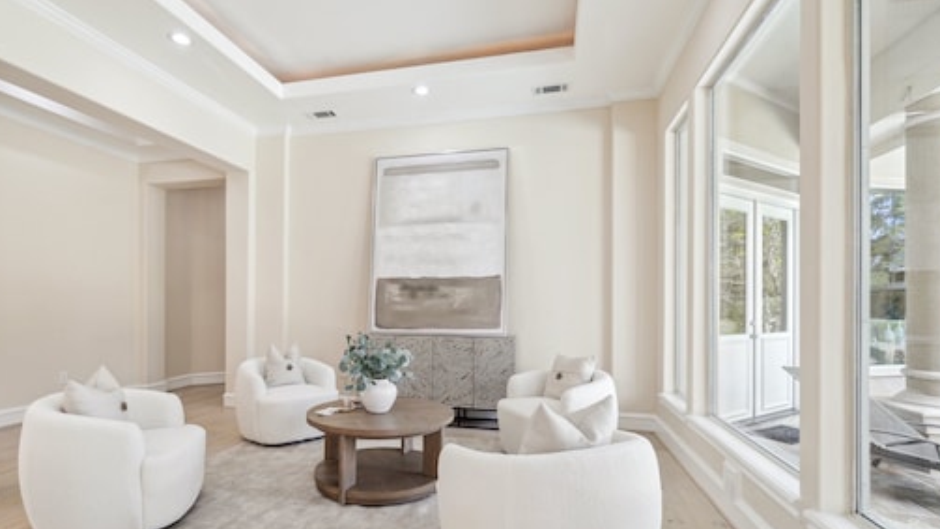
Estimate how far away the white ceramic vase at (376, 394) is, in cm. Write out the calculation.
Edges: (358, 395), (397, 395)
Actual size ≈ 25.1 cm
Apparent size = 397 - 358 = 39 px
Focal length ≈ 480 px
Distance from the camera = focal length * actual size / apparent size = 480 * 25.1 / 39 = 308.9 cm
